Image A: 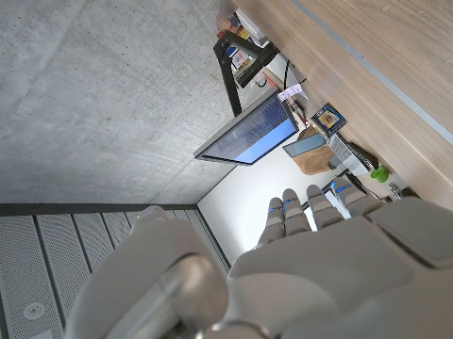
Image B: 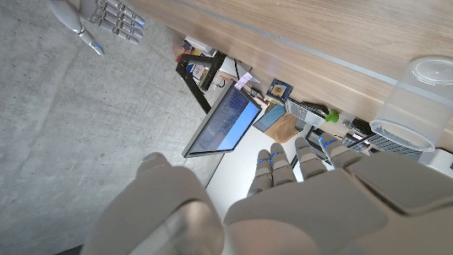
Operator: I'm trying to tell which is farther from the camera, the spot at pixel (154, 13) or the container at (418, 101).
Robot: the spot at pixel (154, 13)
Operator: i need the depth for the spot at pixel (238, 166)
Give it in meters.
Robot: 2.526 m
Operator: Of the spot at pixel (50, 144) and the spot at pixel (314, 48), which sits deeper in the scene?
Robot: the spot at pixel (50, 144)
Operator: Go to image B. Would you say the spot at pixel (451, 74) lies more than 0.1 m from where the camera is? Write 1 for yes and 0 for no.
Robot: 1
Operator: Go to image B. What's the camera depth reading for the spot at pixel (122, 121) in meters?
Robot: 1.297 m
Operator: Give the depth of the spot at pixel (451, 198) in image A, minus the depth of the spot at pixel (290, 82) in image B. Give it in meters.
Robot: -0.292 m
